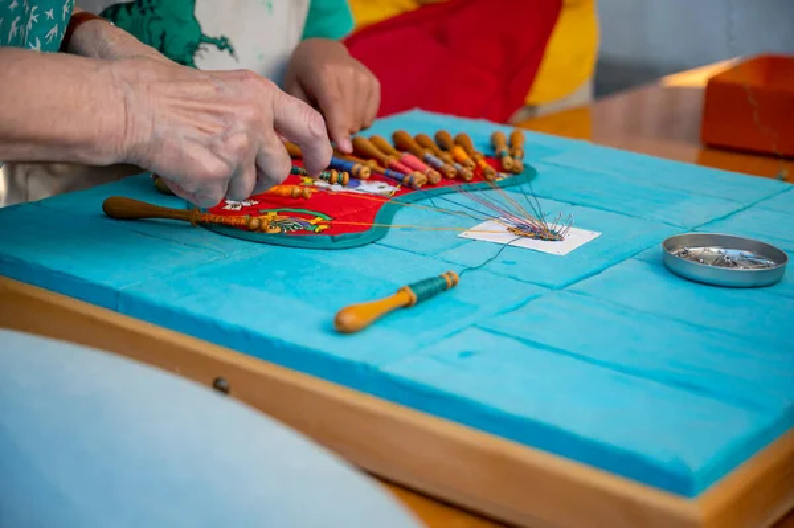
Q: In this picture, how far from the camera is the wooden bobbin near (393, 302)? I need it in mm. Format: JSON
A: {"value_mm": 886}
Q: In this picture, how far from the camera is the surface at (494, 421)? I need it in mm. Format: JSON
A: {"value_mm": 790}
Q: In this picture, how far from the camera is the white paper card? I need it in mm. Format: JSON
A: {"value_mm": 1011}
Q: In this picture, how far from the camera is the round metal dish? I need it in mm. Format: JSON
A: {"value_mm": 980}
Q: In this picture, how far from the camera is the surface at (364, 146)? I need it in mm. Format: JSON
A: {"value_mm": 1199}
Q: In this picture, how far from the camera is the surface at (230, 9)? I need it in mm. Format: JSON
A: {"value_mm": 1339}
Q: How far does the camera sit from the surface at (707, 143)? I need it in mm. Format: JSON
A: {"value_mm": 1434}
